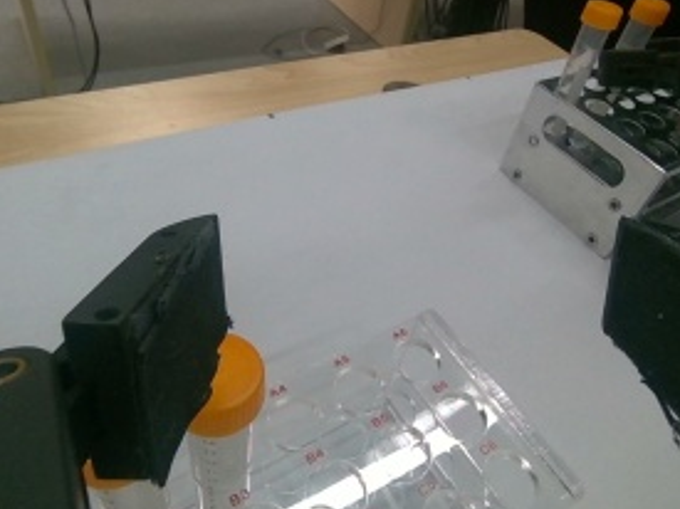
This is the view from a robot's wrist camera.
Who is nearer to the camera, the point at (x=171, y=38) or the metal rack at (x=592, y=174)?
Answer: The metal rack at (x=592, y=174)
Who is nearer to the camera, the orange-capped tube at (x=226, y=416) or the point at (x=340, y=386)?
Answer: The orange-capped tube at (x=226, y=416)
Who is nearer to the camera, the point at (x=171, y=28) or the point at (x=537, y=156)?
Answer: The point at (x=537, y=156)
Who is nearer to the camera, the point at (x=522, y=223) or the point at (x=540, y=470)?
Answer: The point at (x=540, y=470)
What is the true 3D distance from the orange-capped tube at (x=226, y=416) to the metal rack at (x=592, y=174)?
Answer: 29.3 cm
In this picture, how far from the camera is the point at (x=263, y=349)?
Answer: 26.2 cm
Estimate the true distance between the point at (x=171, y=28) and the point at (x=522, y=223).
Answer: 187.7 cm
